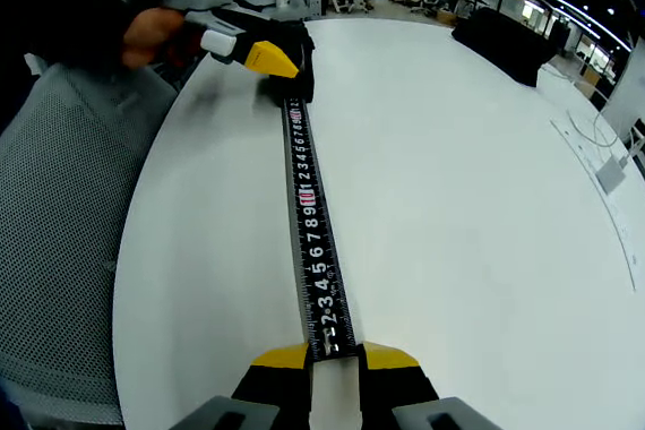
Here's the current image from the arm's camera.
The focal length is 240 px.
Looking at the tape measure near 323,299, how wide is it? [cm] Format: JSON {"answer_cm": 2.5}
